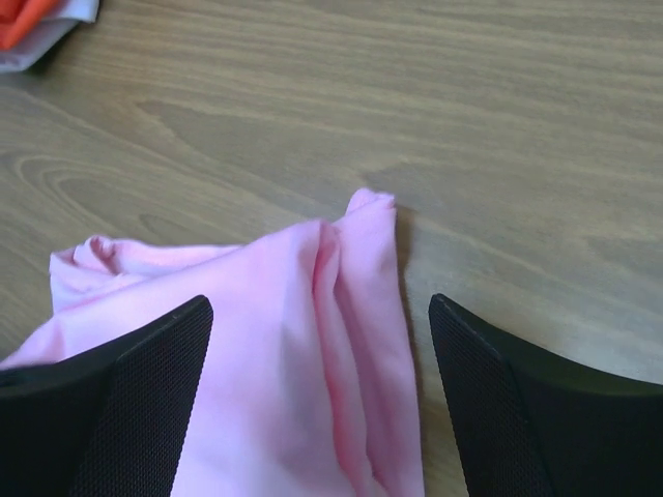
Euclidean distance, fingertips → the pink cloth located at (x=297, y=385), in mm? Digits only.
60
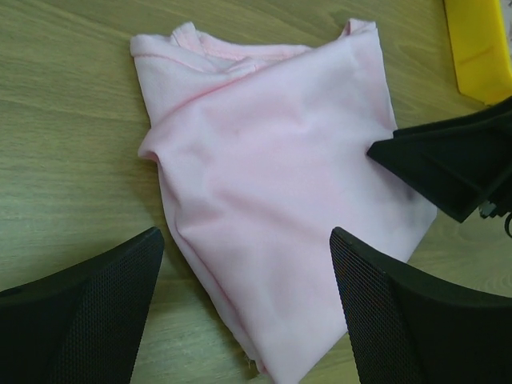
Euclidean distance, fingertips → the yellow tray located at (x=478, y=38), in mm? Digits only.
425
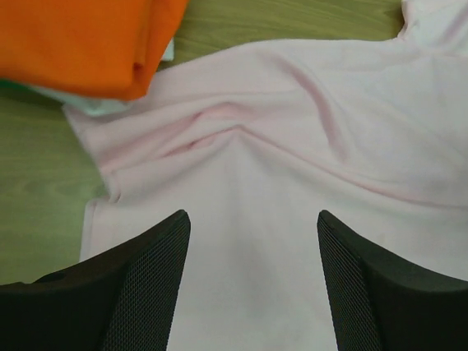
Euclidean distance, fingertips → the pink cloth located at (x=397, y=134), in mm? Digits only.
274
